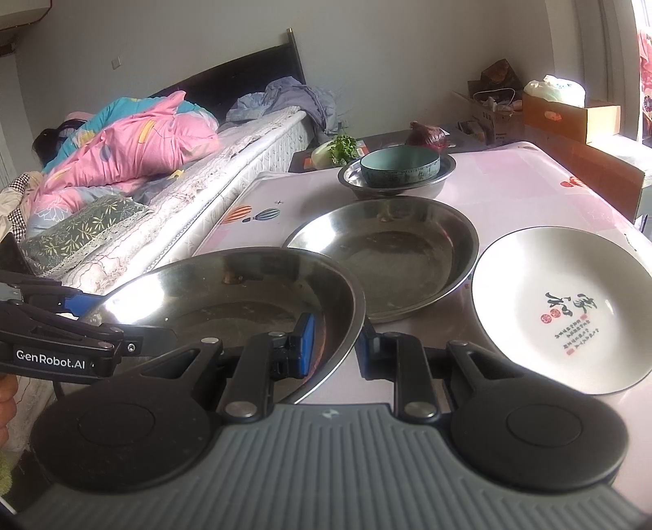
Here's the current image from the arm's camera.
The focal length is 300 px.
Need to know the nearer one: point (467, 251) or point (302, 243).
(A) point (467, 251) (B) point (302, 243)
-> (A) point (467, 251)
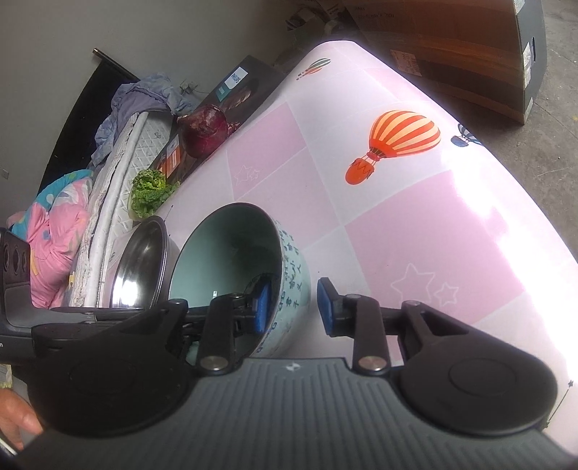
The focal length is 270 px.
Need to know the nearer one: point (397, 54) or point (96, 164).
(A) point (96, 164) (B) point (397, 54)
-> (B) point (397, 54)
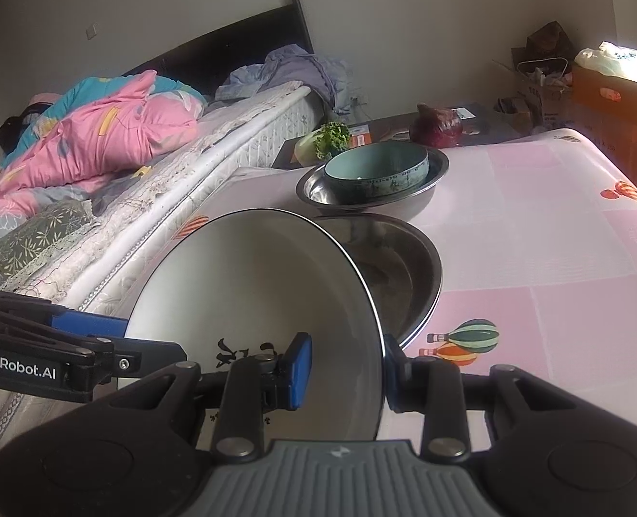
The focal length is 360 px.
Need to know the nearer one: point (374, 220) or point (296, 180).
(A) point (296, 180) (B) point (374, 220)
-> (B) point (374, 220)
